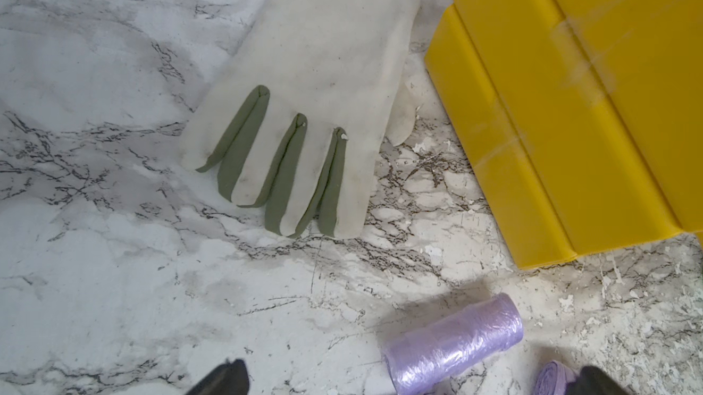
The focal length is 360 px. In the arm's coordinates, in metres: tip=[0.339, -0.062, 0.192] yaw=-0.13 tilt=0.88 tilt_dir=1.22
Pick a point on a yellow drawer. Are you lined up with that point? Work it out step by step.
Yellow drawer: at (599, 185)
Spot straight below the gripper: (341, 348)
Offset right in the picture ≈ 0.127 m
Offset up in the picture ≈ 0.081 m
Picture right, in the arm's axes = (cos(yaw), sin(yaw)) = (cos(-0.13), sin(-0.13)) = (0.992, -0.130)
Picture up, in the arm's axes = (-sin(yaw), cos(yaw)) = (0.130, 0.992)
Move = offset right × picture right + offset up × picture up = 0.127 × (0.992, -0.130) + 0.081 × (0.130, 0.992) = (0.137, 0.064) m
Target = tip + move = (0.339, -0.062) + (0.137, 0.064) = (0.476, 0.002) m
Distance to move = √(0.137² + 0.064²) = 0.151 m
Lined up (within 0.02 m)? 0.151 ≥ 0.02, so no
